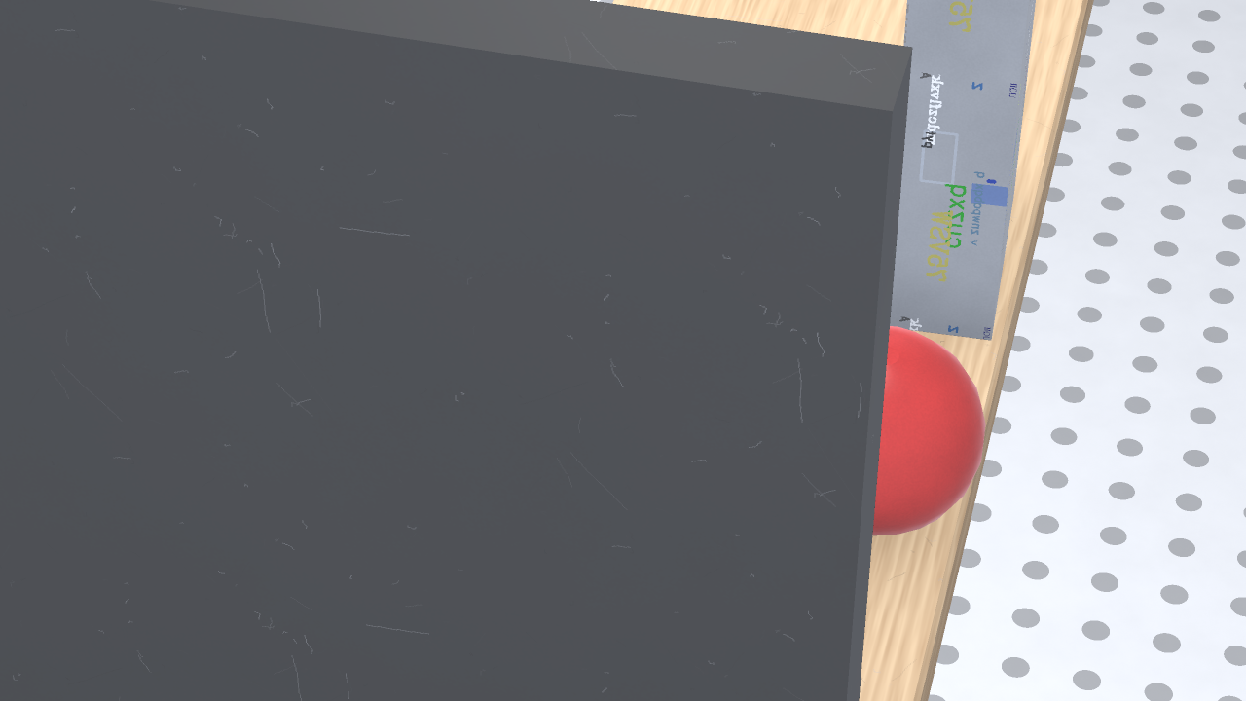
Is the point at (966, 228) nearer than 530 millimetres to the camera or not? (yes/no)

no

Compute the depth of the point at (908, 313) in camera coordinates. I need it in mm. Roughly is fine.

1117 millimetres

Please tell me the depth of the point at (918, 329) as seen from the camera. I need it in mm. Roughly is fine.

1121 millimetres

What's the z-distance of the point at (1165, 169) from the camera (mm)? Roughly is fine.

2581 millimetres

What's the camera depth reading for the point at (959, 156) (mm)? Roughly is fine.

1068 millimetres

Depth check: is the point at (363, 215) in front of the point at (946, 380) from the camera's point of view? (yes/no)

yes

